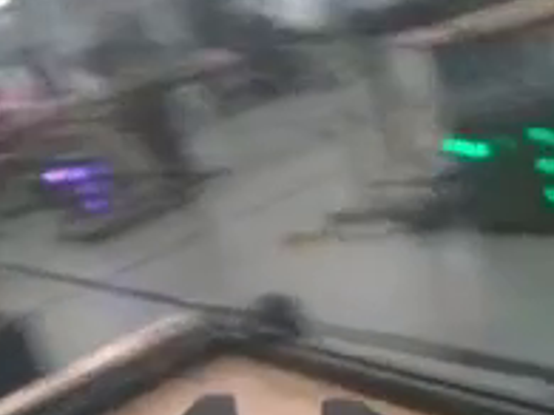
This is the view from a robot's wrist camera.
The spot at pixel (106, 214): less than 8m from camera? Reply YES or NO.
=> YES
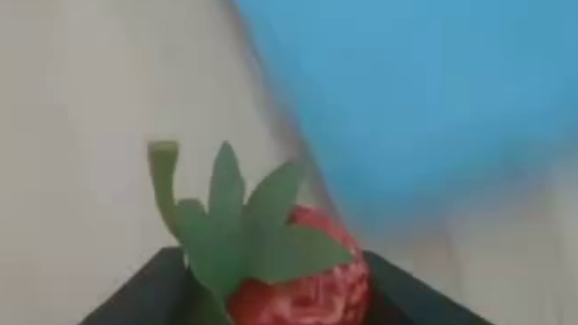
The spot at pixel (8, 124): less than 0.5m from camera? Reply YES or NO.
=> YES
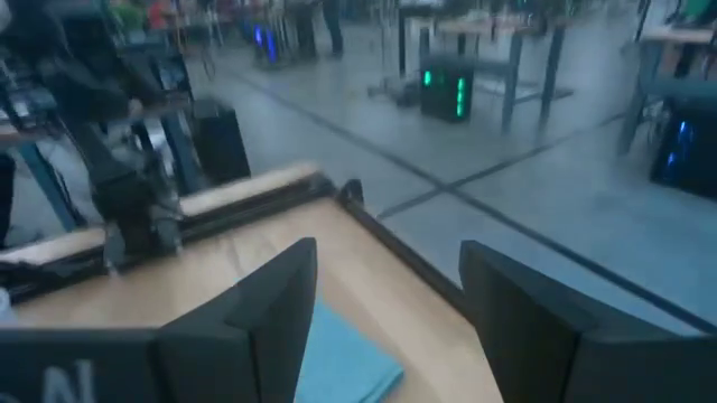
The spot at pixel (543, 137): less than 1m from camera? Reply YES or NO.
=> NO
